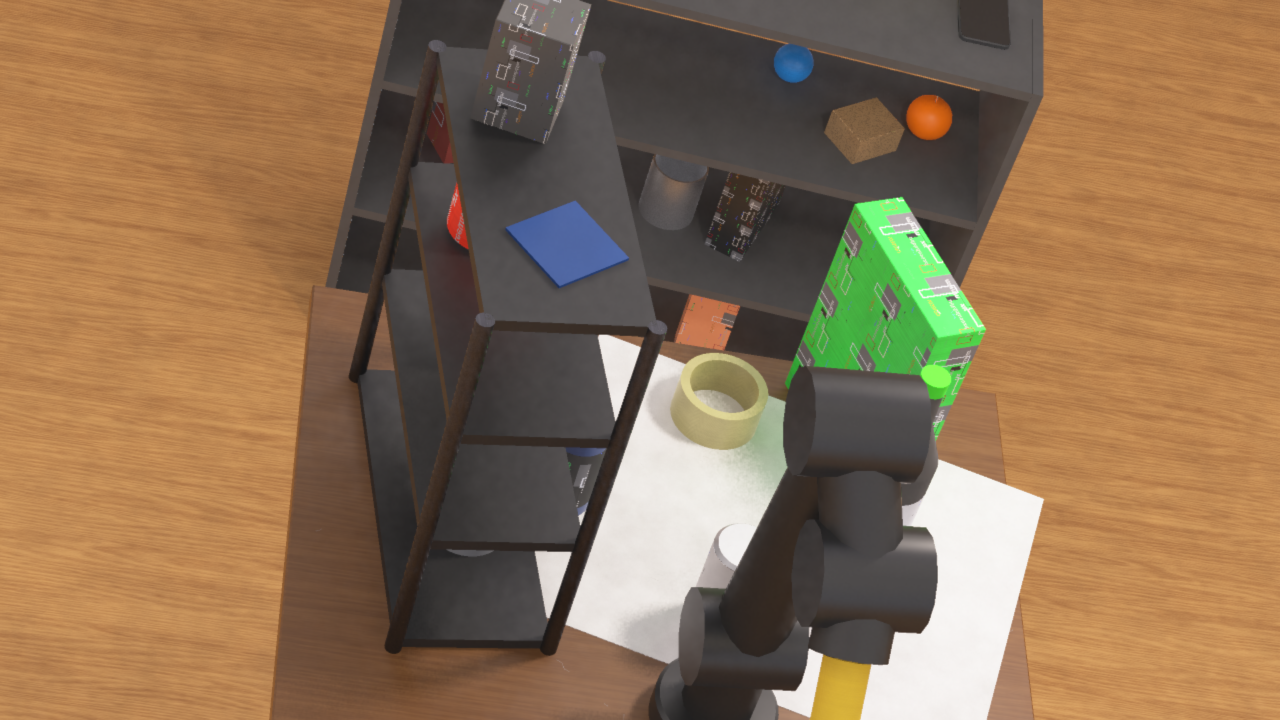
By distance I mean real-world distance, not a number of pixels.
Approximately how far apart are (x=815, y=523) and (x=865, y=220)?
57.9 centimetres

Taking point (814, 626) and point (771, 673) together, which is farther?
point (771, 673)

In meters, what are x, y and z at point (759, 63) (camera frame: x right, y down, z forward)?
(0.172, -0.427, 4.433)

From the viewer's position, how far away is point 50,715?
399.3 centimetres

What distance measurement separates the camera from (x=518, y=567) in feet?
10.11

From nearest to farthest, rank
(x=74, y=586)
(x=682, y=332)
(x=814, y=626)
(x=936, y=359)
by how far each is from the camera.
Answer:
(x=814, y=626)
(x=936, y=359)
(x=74, y=586)
(x=682, y=332)

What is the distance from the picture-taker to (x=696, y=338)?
15.199ft

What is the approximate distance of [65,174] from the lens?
15.333 feet

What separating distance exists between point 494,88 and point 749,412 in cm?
59.4

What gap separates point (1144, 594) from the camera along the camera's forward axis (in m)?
4.60

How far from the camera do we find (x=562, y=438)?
9.188ft

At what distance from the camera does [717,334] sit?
4.62 m

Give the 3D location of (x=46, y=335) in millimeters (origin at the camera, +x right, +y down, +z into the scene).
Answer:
(-857, -35, 4442)

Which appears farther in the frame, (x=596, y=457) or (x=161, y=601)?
(x=161, y=601)

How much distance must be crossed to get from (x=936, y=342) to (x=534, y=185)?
49.6cm

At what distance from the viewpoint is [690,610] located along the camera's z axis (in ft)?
9.59

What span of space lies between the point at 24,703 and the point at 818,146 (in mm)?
1334
